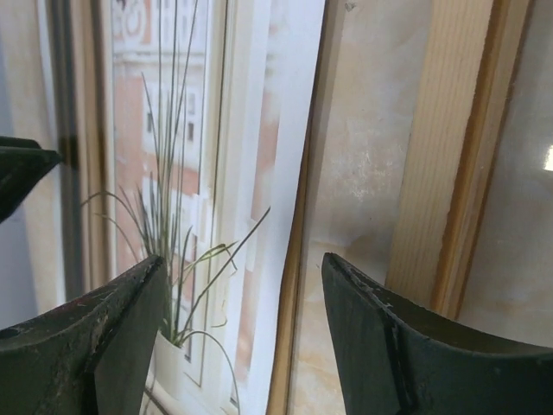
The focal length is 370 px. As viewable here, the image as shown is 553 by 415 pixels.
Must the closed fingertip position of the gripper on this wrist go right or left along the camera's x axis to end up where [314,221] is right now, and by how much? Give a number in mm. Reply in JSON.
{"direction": "right", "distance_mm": 28}

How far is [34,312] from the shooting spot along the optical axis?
1.785 ft

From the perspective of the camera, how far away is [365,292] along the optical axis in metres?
0.10

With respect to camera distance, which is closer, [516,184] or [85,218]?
[516,184]

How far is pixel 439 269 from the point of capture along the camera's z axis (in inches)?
4.65

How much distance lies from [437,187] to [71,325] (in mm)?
103

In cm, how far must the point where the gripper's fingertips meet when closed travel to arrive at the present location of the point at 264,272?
3.1

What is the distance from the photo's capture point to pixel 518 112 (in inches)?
4.18

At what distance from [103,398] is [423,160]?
0.350ft

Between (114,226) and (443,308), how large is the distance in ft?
0.77

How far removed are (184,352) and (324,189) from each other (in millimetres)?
155

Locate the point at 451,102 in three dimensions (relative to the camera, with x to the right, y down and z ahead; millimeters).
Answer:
(49, -29, 107)

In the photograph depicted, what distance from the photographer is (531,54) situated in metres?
0.10

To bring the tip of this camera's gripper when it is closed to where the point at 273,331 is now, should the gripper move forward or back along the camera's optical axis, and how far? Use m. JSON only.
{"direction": "forward", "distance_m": 0.031}

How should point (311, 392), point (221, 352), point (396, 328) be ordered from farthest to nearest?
point (221, 352)
point (311, 392)
point (396, 328)

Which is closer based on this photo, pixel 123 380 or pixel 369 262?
pixel 123 380

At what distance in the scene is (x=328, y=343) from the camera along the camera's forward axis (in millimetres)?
160

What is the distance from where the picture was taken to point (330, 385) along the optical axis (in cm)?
16.4

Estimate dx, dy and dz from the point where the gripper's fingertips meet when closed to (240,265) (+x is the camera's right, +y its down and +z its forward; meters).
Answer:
(-0.005, 0.008, 0.040)

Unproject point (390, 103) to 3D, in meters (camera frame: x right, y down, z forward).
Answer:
(0.038, -0.035, 0.127)

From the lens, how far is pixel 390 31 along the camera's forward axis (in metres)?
0.12

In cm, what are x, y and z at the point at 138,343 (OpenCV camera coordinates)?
(-4.1, 4.1, 10.9)

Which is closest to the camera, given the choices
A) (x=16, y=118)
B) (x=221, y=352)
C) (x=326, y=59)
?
(x=326, y=59)

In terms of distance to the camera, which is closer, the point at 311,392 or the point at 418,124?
the point at 418,124

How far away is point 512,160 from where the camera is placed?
109 mm

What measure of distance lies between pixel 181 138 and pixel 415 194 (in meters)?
0.13

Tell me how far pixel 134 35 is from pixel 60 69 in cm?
13.4
